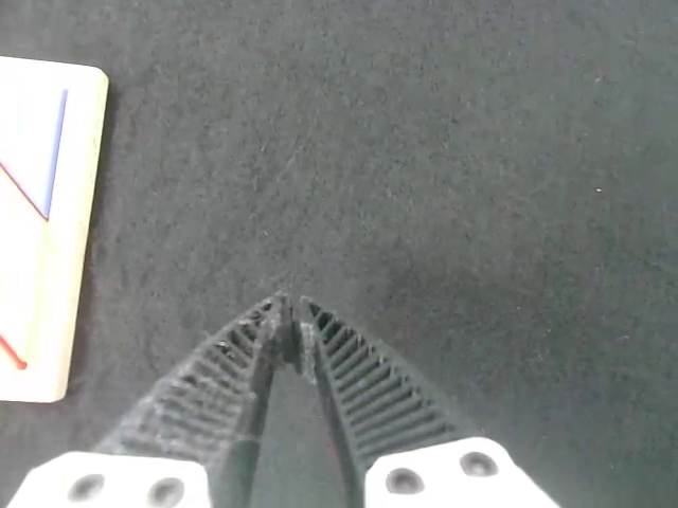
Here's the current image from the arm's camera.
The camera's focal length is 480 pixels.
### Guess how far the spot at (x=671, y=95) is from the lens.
19.8 cm

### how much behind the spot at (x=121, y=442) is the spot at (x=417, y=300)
10.1 cm

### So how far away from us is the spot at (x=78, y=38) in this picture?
18.4 cm

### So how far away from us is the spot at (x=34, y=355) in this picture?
16.9 cm

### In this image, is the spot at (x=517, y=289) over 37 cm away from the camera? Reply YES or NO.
NO

